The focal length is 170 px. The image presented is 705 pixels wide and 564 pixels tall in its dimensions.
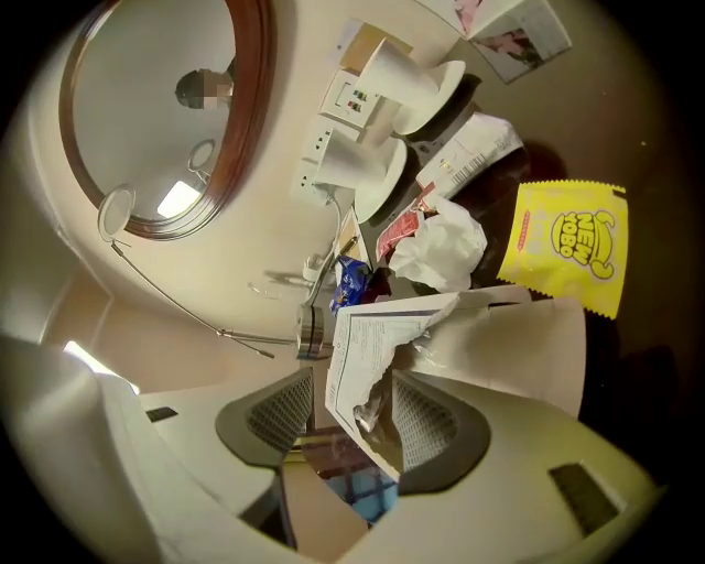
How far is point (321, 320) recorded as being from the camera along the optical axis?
1.328 ft

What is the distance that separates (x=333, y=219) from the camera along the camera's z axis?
415mm

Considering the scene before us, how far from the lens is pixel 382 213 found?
0.236m

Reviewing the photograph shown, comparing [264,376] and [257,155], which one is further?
[264,376]

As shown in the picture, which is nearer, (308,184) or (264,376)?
(308,184)

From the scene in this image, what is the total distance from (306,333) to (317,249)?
0.250 meters

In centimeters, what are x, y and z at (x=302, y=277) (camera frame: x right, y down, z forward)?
(-19.0, -3.0, 59.8)

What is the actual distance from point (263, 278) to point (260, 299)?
0.165 m

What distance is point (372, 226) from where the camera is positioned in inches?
10.21

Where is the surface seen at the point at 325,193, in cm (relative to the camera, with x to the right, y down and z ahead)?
(-6.6, -21.3, 35.3)

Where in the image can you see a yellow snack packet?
(565,245)

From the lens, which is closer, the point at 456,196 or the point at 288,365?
the point at 456,196

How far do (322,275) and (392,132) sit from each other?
0.382m

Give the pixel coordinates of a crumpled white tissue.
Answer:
[443, 248]

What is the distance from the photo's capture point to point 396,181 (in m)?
0.207

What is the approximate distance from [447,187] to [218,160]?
0.436m

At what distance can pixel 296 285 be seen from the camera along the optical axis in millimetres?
606

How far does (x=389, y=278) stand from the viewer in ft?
0.634

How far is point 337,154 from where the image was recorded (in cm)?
18.1
